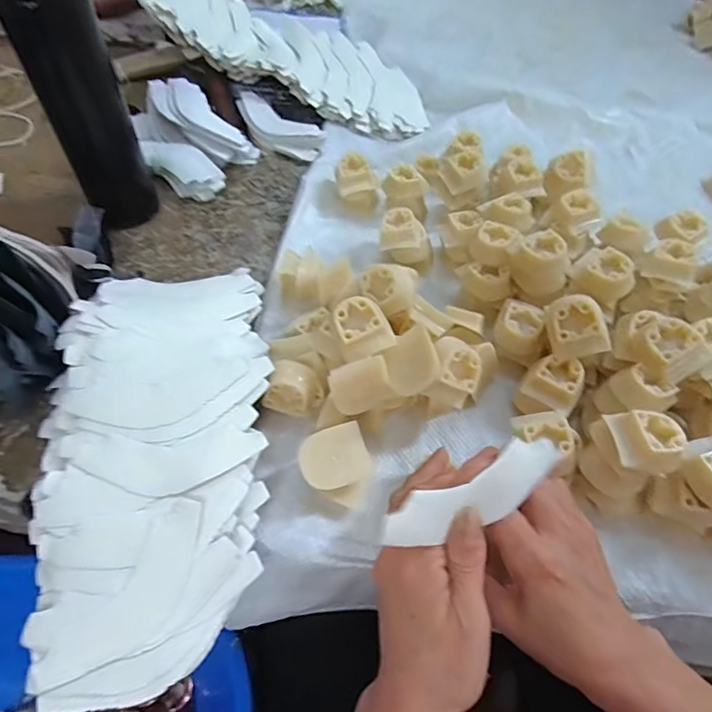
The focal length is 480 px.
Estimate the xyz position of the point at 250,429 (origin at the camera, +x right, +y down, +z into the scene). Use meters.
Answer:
(-0.073, 0.050, 0.327)

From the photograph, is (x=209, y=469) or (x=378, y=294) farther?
(x=378, y=294)

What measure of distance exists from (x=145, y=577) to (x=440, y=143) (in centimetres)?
52.3

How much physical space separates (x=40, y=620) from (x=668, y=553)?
1.301 feet

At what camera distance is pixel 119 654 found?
0.870ft

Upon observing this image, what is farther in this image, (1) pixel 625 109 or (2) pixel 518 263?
(1) pixel 625 109

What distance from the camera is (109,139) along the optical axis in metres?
0.42

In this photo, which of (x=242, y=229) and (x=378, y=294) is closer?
(x=378, y=294)

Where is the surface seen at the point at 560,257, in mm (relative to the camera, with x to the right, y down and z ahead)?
(164, -79, 383)

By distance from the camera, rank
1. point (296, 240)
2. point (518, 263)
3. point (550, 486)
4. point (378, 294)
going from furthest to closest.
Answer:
point (296, 240) → point (518, 263) → point (378, 294) → point (550, 486)

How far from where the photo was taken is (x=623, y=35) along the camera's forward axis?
0.78m

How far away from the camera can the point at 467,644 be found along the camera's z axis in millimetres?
231

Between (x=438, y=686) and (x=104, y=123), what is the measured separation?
18.77 inches

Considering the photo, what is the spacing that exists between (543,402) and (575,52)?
66.1 cm

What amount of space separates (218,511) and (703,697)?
0.29 m

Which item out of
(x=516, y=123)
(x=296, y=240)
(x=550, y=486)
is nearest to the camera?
(x=550, y=486)

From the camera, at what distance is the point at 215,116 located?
0.53 meters

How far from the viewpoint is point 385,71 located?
0.61 meters

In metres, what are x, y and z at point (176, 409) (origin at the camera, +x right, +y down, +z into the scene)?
(-0.120, 0.036, 0.320)

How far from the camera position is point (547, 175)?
501 mm

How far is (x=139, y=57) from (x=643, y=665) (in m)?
0.79

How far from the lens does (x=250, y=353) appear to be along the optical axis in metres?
0.35

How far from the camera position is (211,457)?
30.8 cm
